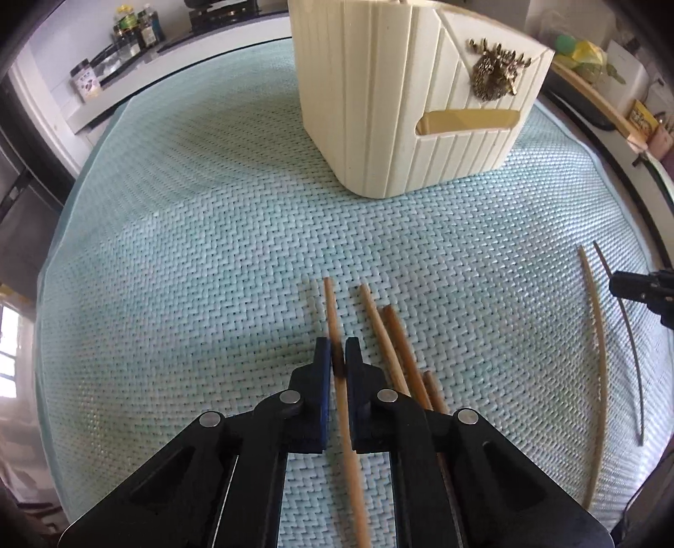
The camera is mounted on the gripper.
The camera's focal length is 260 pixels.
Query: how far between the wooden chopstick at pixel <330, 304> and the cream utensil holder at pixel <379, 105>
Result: Around 10.6 centimeters.
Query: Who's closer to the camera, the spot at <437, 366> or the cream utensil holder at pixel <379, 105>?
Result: The nearer one is the cream utensil holder at pixel <379, 105>.
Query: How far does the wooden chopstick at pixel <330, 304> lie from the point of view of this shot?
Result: Roughly 14.1 centimeters.
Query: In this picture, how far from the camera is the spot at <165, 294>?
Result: Close to 14.9 centimeters.
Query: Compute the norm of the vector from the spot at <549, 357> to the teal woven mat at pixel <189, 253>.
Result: It's about 25.4 centimeters.
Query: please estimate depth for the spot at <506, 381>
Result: It's 12.0 centimeters away.
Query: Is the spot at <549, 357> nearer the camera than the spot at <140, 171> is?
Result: Yep.
